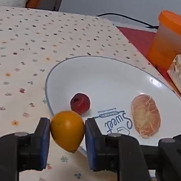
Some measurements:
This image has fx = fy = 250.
distance from camera to the orange-lidded cup seen at (173, 40)? Roughly is fine.
The depth at the orange-lidded cup seen at (173, 40) is 47 centimetres.
distance from camera to the white plate seen at (104, 73)? Roughly is fine.
Looking through the camera, the white plate seen at (104, 73) is about 36 centimetres away.
How much distance separates the camera from the spot at pixel (76, 1)? Roughly is fine.
From where the picture was taken, the spot at pixel (76, 1) is about 165 centimetres away.
I want to know how far the spot at pixel (151, 33) is from the camera. Roughly is fine.
The camera is separated from the spot at pixel (151, 33) by 66 centimetres.
What's nearer the camera in this picture, the spot at pixel (118, 90) or the spot at pixel (157, 45)?
Between the spot at pixel (157, 45) and the spot at pixel (118, 90), the nearer to the camera turns out to be the spot at pixel (118, 90).
Is the spot at pixel (67, 69) or is the spot at pixel (76, 141) the farther one from the camera?
Comparing how far the spot at pixel (67, 69) and the spot at pixel (76, 141) are from the camera, the farther is the spot at pixel (67, 69).
